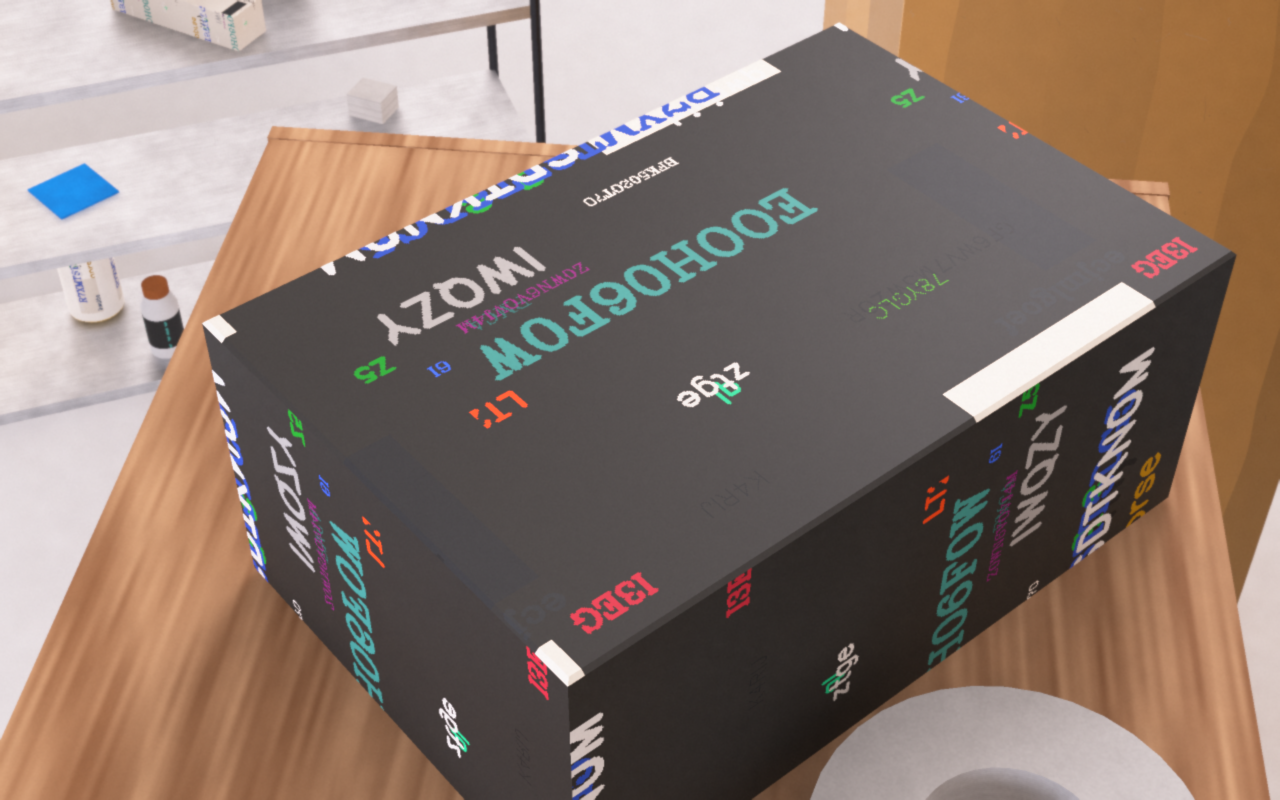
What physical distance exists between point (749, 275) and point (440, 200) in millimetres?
146

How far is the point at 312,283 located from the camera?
327 millimetres

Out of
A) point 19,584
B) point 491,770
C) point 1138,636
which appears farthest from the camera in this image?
point 19,584

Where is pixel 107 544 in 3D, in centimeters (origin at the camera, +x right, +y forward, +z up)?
(-10.8, 36.9, -2.9)

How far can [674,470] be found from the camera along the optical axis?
11.50 inches

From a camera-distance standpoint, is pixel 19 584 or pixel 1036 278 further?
pixel 19 584

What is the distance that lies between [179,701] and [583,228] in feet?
0.380

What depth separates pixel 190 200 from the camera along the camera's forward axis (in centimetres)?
204.2

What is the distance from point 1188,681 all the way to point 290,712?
0.551ft

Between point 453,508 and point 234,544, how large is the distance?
3.90 inches

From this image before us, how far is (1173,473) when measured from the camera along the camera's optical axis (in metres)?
0.372

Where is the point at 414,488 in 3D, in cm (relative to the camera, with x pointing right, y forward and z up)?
(-3.6, 28.9, -1.4)

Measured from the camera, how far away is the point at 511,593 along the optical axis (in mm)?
273

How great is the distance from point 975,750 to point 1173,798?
0.033 m

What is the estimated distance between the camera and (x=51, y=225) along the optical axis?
2008 millimetres

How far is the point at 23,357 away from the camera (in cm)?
215.3

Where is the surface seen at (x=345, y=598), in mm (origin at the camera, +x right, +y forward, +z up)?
(-52, 325, -35)

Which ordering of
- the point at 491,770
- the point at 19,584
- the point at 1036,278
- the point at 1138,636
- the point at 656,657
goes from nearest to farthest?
1. the point at 656,657
2. the point at 491,770
3. the point at 1036,278
4. the point at 1138,636
5. the point at 19,584

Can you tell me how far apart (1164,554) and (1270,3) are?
714 mm

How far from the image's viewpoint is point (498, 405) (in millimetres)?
303

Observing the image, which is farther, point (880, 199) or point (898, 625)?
point (880, 199)

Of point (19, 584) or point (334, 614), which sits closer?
point (334, 614)

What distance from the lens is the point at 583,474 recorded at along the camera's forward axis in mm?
291
